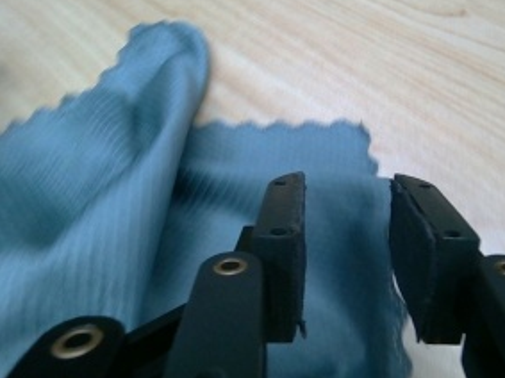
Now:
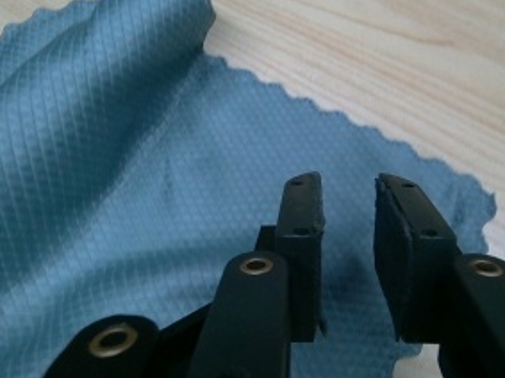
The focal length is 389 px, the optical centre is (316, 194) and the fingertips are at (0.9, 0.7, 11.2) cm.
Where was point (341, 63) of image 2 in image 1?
[486, 83]
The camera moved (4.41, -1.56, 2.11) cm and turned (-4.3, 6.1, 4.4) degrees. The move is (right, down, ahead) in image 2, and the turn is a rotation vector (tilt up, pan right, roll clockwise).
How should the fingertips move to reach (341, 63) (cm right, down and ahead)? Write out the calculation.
In image 1: (486, 83)
Lens distortion: small
Corrected for the turn = (486, 83) rotated by (4.3, -6.1, -4.4) degrees = (432, 45)
Shift in x = 432 - 341 = 91 px
Pixels from centre = 432 - 316 = 116 px
Depth = (focal length * move right - pixels from centre * move ahead) / shift = (389 * 4.41 - 116 * 2.11) / 91 = (1715.49 - 244.76) / 91 = 1470.73 / 91 = 16.2 cm
Right of the camera = (x - centre x) * depth / focal length = (341 - 316) * 16.2 / 389 = 1.0 cm
Down from the camera = (y - centre y) * depth / focal length = (63 - 194) * 16.2 / 389 = -5.5 cm
Offset = (right, down, depth) - fingertips = (1.0, -5.5, 16.2) - (0.9, 0.7, 11.2) = (0.1, -6.2, 5.0) cm
Would closing now pinch that exact spot? no
